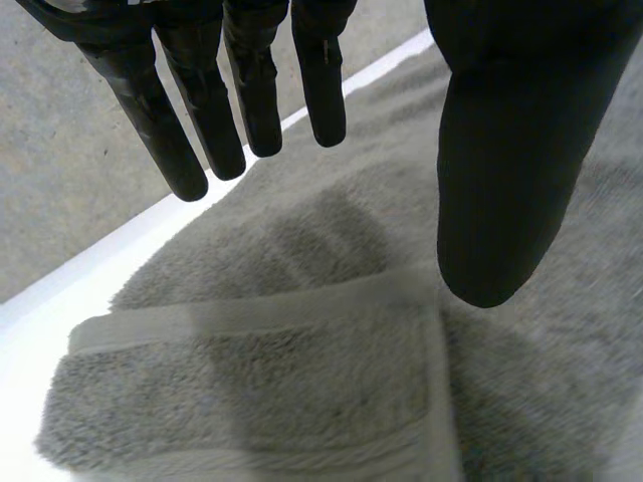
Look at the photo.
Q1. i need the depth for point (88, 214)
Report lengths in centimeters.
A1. 58.0 cm

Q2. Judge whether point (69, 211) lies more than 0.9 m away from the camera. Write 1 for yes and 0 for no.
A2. 0

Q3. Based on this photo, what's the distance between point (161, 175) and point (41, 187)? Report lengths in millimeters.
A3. 158 mm

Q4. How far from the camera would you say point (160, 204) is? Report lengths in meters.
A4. 0.603 m

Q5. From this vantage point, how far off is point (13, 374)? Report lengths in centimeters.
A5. 36.5 cm

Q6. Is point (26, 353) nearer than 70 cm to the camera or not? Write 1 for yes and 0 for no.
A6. 1

